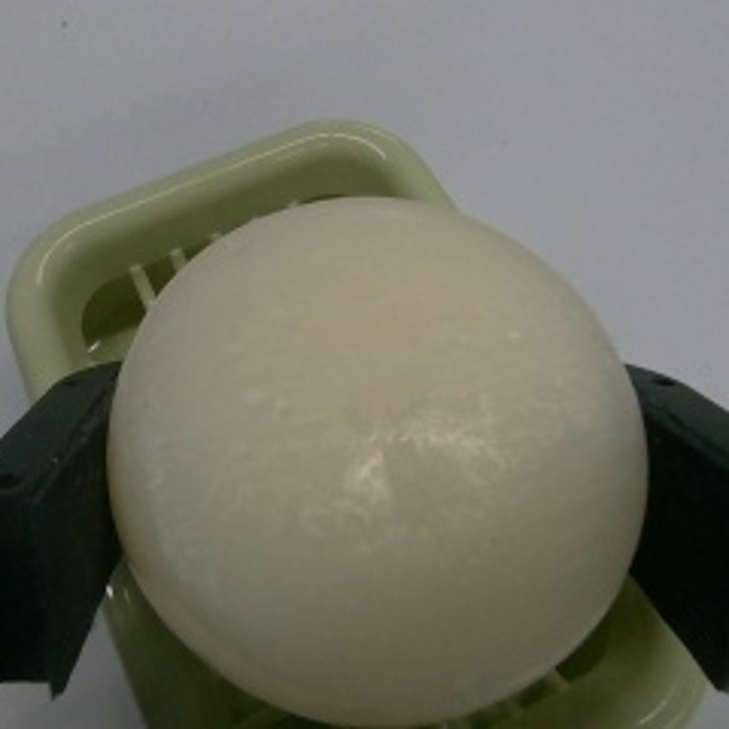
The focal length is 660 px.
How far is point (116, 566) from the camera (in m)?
0.084
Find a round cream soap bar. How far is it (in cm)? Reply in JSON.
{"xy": [381, 448], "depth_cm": 6.7}
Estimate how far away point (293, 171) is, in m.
0.131
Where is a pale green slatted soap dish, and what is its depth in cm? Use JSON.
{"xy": [98, 265], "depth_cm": 12.7}
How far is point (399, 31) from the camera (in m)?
0.182
